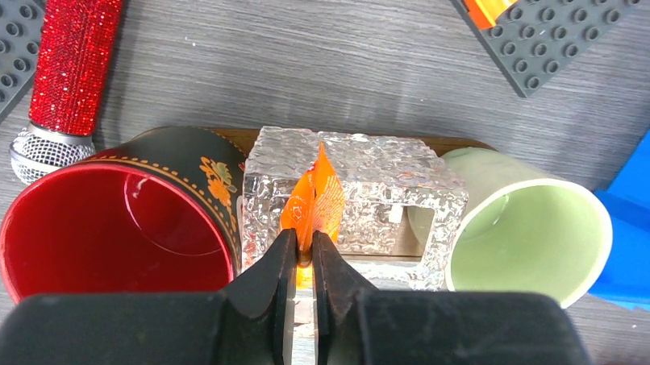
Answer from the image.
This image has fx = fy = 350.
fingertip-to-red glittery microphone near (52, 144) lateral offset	Left: 16.6 centimetres.
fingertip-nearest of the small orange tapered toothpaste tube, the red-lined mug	The small orange tapered toothpaste tube.
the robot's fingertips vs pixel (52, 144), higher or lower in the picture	Lower.
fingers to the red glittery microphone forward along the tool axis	9.1 centimetres.
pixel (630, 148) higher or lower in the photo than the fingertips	Higher.
